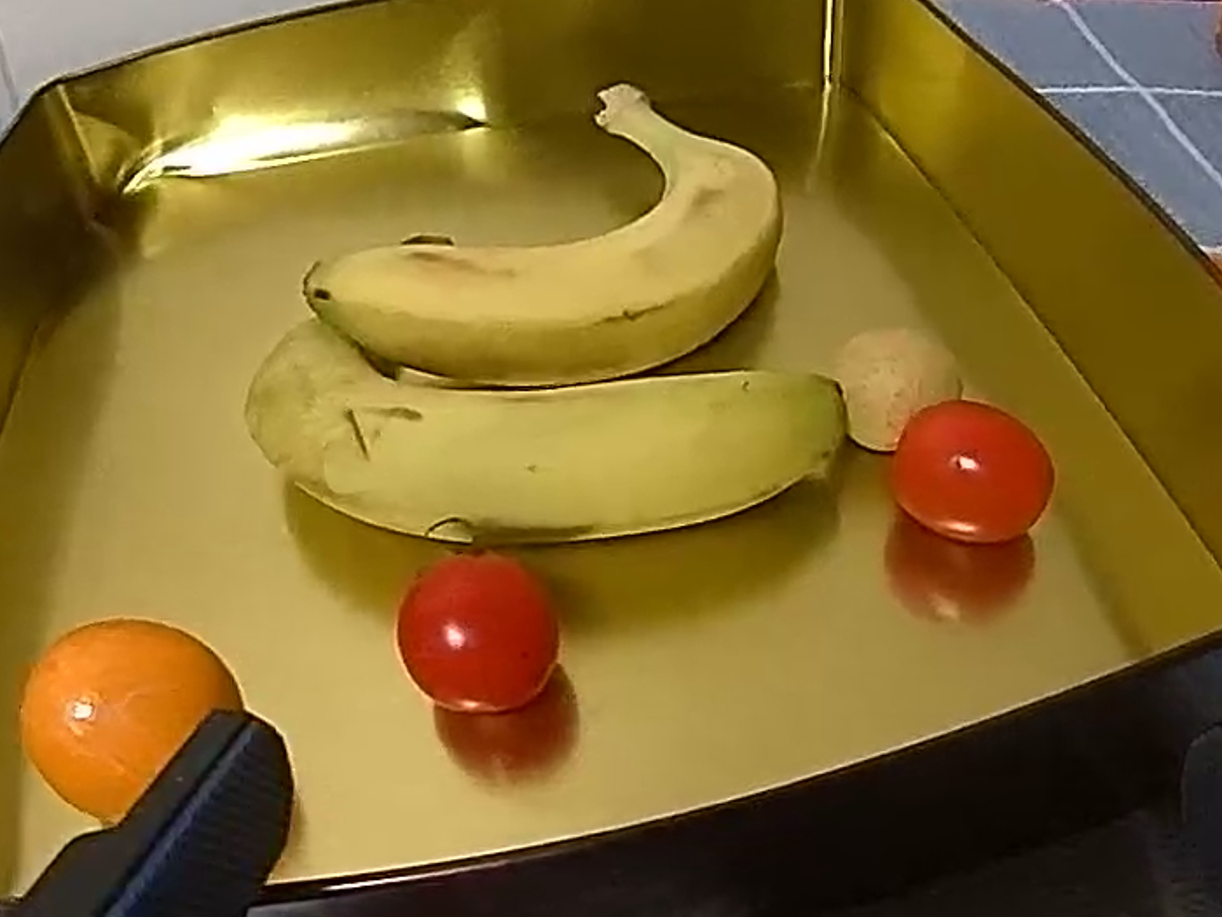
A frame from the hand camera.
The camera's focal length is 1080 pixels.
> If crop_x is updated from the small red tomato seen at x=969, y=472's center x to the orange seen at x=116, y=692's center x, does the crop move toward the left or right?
left
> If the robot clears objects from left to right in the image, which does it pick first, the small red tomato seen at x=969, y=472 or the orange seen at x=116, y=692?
the orange
